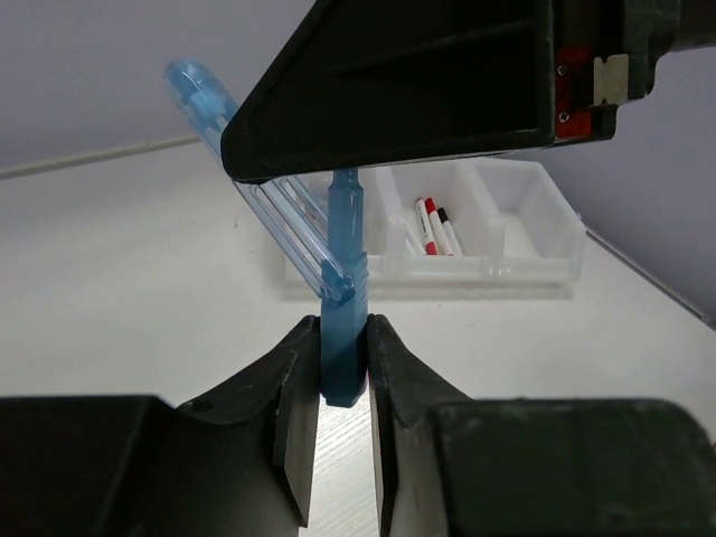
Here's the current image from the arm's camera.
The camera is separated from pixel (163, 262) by 478 millimeters.
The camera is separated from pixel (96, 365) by 385 millimeters.
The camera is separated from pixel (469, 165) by 575 millimeters.
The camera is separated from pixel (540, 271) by 523 millimeters.
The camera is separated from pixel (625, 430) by 33 millimeters.
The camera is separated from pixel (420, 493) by 37 millimeters.
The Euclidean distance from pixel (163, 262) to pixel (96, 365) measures 134 millimeters.
